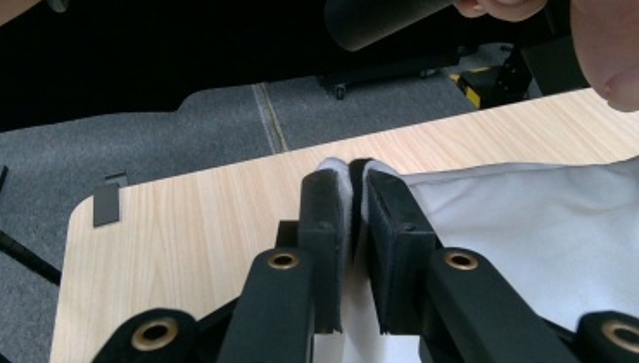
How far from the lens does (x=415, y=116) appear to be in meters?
1.412

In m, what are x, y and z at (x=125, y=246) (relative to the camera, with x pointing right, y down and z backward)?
(-0.154, 0.051, -0.293)

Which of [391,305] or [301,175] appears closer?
[391,305]

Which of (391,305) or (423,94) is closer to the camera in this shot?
(391,305)

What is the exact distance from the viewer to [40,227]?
3.515 ft

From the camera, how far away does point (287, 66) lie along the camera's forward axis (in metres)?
1.243

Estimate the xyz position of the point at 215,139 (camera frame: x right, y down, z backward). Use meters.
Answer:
(-0.367, -0.149, -1.307)

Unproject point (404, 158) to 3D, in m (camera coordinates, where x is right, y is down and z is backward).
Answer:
(0.083, -0.023, -0.364)

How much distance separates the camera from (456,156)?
0.367 metres

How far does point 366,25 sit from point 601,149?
13.80 inches

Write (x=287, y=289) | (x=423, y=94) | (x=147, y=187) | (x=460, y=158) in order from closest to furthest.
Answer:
(x=287, y=289) < (x=147, y=187) < (x=460, y=158) < (x=423, y=94)

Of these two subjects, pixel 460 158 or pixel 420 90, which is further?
pixel 420 90

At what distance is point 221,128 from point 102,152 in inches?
16.01

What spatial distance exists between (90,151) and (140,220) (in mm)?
1153

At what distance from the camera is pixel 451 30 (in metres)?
1.381

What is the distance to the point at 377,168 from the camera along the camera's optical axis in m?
0.112

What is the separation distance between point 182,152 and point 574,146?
114.0 centimetres

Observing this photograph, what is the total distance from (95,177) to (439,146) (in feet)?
3.836

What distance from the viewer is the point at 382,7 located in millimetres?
139

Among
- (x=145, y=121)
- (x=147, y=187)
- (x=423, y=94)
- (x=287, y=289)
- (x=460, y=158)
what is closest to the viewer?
(x=287, y=289)

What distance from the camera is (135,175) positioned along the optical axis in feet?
3.918

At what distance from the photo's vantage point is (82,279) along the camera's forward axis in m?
0.275

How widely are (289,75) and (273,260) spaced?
4.149ft
